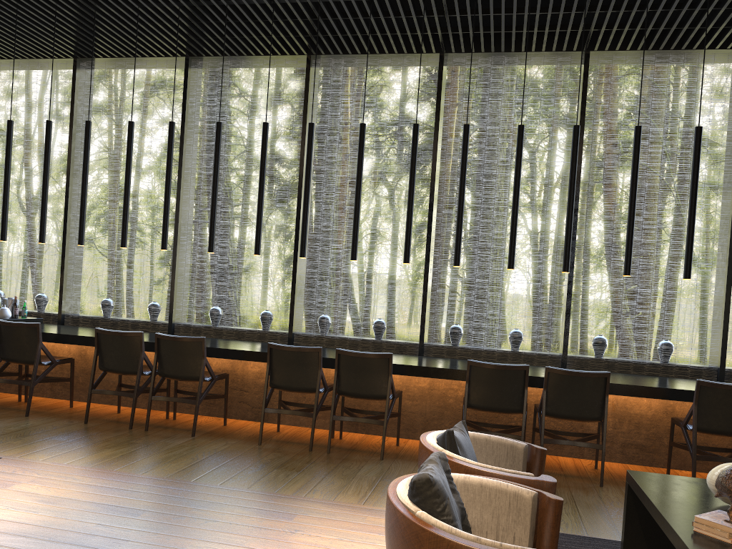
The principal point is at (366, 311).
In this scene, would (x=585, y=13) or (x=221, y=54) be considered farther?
(x=221, y=54)

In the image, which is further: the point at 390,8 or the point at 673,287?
the point at 673,287

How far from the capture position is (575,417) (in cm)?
472

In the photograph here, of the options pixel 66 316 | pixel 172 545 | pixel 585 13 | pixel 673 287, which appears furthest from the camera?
pixel 673 287

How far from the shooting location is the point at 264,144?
6.00 m

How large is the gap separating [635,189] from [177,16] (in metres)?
4.70

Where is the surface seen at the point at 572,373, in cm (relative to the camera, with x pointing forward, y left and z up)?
(461, -150, -45)

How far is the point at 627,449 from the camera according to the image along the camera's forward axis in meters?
5.31

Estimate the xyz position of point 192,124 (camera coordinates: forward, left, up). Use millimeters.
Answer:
(7637, 2092, 2260)

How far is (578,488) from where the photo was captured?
176 inches

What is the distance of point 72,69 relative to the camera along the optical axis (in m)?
8.16

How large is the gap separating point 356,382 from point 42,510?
2.40 metres

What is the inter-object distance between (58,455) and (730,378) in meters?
6.08

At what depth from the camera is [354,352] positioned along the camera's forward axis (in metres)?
4.95

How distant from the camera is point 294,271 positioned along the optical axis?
7179 millimetres

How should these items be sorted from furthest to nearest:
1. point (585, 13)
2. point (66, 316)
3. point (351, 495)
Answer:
1. point (66, 316)
2. point (585, 13)
3. point (351, 495)

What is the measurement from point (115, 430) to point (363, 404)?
2130mm

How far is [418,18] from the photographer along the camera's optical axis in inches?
257

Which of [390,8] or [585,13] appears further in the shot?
[390,8]

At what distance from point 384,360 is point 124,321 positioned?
4133 mm

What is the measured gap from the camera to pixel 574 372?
4604mm

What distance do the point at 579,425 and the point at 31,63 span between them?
7725 mm

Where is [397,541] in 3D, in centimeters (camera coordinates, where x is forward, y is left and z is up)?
(192, -10, -70)
